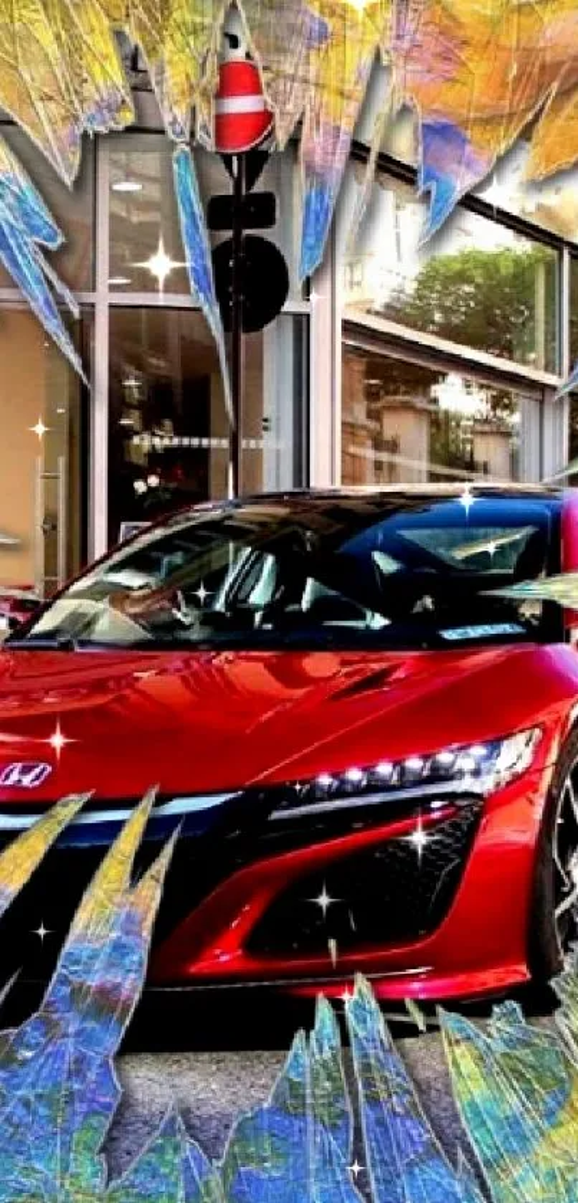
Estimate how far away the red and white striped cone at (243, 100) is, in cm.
353.1
